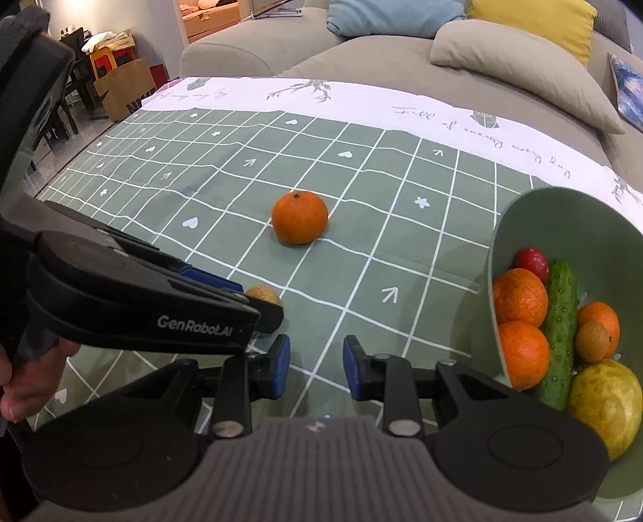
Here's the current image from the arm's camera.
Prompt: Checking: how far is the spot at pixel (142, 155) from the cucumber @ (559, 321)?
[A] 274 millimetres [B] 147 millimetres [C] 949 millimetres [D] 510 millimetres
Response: D

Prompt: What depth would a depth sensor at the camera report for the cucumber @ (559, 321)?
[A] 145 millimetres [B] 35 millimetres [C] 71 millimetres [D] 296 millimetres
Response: A

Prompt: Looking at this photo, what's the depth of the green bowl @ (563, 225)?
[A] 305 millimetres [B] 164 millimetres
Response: B

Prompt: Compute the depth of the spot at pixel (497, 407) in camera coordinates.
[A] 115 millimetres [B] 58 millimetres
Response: B

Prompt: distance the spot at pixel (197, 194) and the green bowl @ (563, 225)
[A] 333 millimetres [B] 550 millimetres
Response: A

